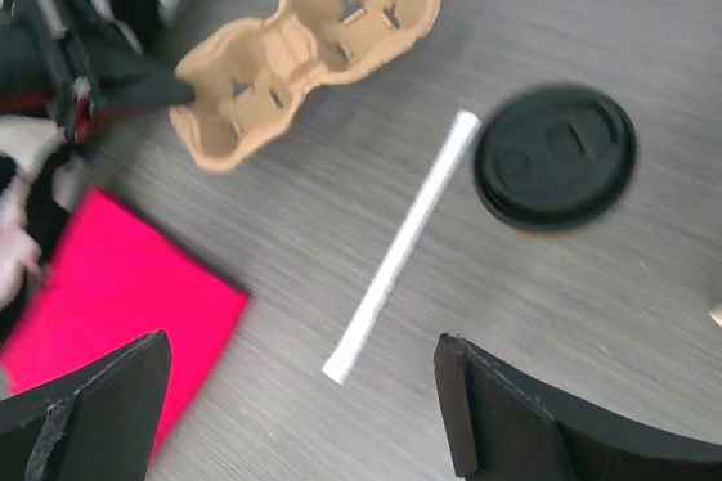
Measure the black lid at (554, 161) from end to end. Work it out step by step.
Real size ≈ 8.3 cm
Endpoints: (554, 84), (554, 230)
Size in the image = 230 − 84 = 146 px
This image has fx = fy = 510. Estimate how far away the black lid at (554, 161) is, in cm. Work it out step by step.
Distance from the camera = focal length × real size / size in the image = 510 × 8.3 / 146 = 29.0 cm
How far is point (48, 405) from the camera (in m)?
0.09
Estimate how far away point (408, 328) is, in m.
0.40
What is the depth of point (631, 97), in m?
0.36
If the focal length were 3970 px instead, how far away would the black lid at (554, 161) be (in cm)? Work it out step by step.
Distance from the camera = focal length × real size / size in the image = 3970 × 8.3 / 146 = 225.7 cm
